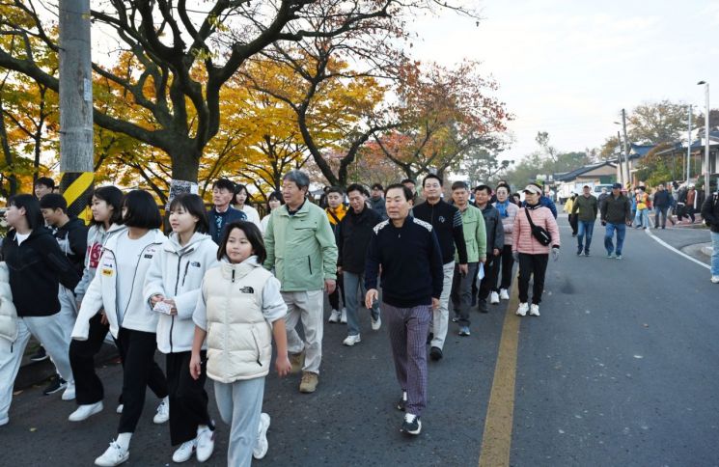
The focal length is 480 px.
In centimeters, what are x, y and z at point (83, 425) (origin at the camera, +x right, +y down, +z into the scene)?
(-211, 146, 365)

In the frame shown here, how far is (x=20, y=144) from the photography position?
10812 millimetres

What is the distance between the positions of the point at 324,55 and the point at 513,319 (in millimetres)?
9450

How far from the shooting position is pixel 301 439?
3.35 m

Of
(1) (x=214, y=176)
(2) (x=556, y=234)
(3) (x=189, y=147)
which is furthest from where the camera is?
(1) (x=214, y=176)

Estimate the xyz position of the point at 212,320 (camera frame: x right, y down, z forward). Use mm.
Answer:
(-868, 517, 2826)

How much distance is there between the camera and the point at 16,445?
3377 millimetres

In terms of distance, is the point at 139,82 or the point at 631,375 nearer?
the point at 631,375

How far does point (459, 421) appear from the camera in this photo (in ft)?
11.7

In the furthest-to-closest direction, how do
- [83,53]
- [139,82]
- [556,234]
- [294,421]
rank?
[139,82]
[556,234]
[83,53]
[294,421]

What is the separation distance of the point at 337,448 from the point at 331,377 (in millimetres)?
1305

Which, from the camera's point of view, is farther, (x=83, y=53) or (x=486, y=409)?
(x=83, y=53)

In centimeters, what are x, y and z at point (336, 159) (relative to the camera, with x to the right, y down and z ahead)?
(-125, -398, 2573)

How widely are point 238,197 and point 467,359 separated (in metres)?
3.65

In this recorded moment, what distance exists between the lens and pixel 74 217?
4.61 meters

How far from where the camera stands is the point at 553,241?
6520mm

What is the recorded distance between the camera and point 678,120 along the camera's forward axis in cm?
5603

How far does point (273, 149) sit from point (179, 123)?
27.2 feet

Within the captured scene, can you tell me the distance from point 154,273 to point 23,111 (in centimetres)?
937

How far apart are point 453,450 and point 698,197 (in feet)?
79.0

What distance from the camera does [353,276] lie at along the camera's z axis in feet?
19.1

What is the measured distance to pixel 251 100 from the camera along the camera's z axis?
14094mm

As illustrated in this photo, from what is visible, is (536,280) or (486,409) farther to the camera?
(536,280)
